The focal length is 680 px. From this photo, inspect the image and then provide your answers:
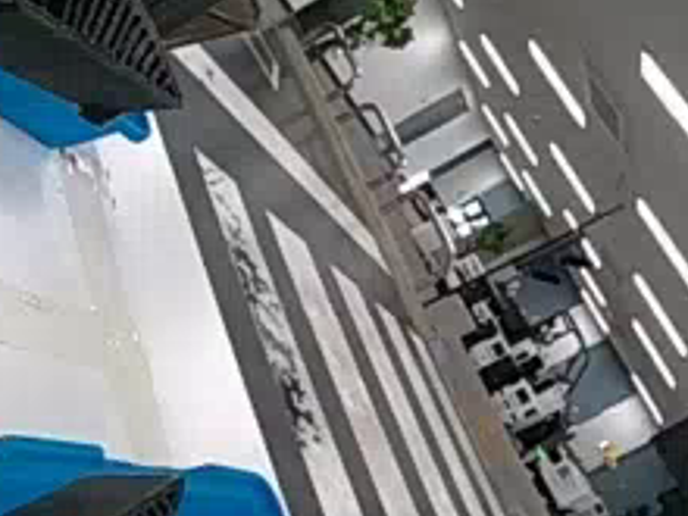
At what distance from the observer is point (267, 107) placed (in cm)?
569.2

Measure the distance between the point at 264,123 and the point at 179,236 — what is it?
15.388 ft

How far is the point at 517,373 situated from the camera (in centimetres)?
945.9

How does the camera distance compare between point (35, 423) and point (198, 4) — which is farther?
point (198, 4)

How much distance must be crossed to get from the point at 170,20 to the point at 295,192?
342.3 cm

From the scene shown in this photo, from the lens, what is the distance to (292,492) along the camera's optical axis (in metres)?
2.48

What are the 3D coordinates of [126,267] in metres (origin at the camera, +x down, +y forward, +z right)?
(0.009, 0.621, -0.187)

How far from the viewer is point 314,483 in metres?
2.70

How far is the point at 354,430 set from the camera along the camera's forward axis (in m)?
3.50

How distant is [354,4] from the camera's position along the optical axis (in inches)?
324.35

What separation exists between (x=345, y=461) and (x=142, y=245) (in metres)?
2.66

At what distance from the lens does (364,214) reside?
7.49 metres

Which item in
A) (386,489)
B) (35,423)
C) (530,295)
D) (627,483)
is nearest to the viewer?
(35,423)

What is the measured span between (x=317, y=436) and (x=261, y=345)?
47.0 cm

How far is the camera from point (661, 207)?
19.654ft

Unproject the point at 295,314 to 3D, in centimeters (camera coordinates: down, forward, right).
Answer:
(29.5, 358.2, -24.1)

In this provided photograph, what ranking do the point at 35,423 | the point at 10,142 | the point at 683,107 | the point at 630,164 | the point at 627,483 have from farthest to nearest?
the point at 627,483
the point at 630,164
the point at 683,107
the point at 10,142
the point at 35,423

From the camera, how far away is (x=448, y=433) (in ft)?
18.89

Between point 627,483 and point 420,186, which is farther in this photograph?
point 627,483

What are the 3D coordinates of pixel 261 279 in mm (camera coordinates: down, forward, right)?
(109, 3379, -392)

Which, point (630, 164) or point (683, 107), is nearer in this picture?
point (683, 107)

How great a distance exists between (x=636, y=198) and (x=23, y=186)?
6.72 meters

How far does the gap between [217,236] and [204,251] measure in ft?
0.78
